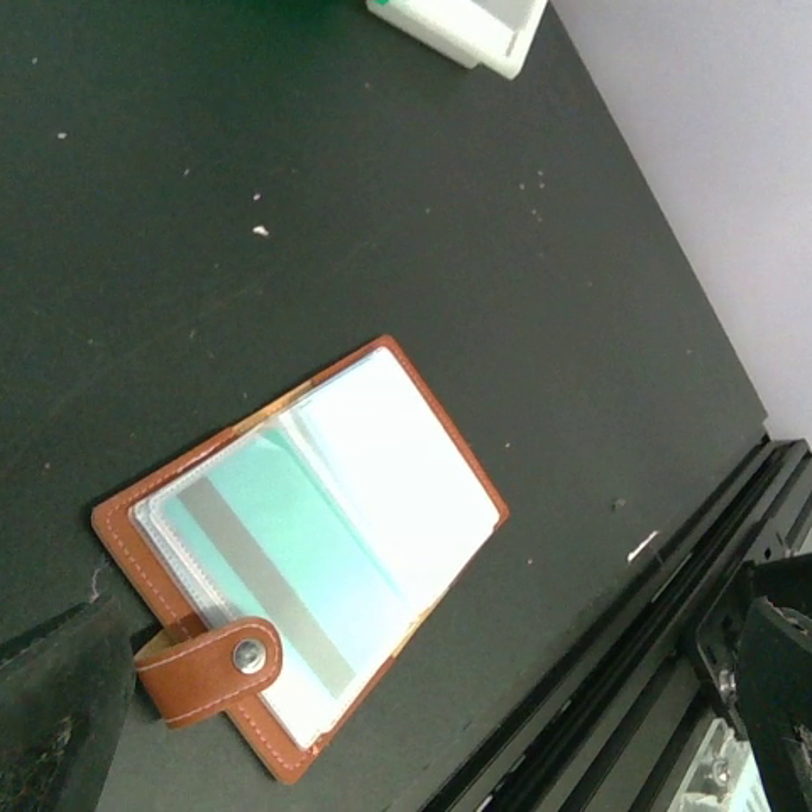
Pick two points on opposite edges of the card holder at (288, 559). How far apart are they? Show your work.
True size ≈ 10.3 cm
Opposite edges: (222, 431), (377, 679)
Size in the image = √((377 − 222)² + (679 − 431)²) = 292 px
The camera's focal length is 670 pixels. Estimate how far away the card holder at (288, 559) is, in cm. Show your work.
Depth = focal length × true size ÷ size in the image = 670 × 10.3 ÷ 292 = 23.6 cm
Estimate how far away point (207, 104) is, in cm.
29.2
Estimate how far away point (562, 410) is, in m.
0.392
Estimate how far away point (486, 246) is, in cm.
40.5
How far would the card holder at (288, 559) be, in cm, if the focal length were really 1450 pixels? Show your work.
Depth = focal length × true size ÷ size in the image = 1450 × 10.3 ÷ 292 = 51.1 cm
